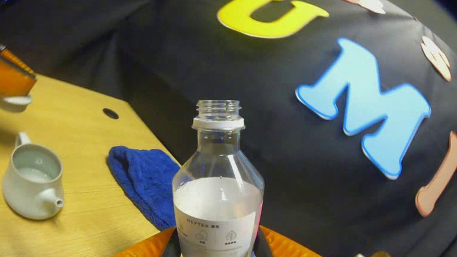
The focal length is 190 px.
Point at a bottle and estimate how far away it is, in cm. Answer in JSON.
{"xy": [218, 185], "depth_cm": 10.2}
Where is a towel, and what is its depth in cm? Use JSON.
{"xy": [142, 169], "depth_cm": 35.1}
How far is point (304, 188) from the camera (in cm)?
43.2
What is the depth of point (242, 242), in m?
0.105
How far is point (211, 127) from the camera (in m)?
0.100
